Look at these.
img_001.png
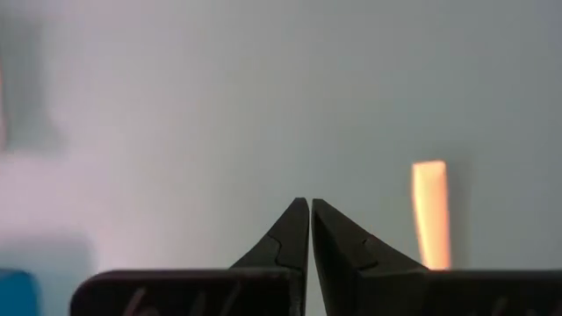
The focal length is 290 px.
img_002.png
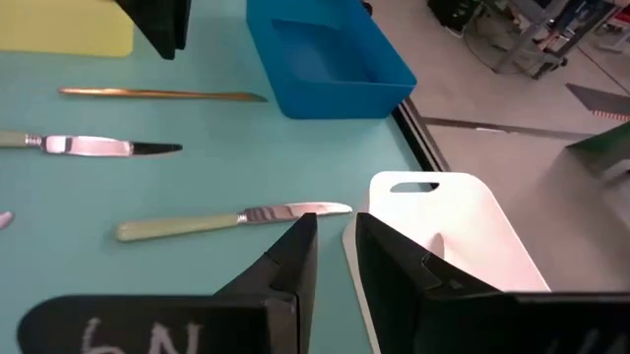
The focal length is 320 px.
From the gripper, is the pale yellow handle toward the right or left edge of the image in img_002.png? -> left
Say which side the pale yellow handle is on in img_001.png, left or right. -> right
